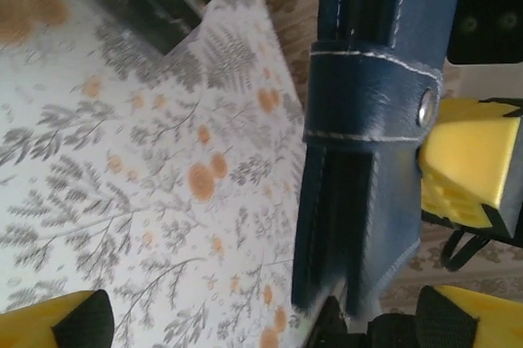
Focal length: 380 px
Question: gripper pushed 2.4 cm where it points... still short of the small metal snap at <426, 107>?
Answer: Yes

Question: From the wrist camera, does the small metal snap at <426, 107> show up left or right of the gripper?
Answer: Right

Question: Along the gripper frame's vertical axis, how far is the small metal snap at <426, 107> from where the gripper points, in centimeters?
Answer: Up: 3.8 cm

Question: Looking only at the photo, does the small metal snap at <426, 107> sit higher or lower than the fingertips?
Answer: Higher

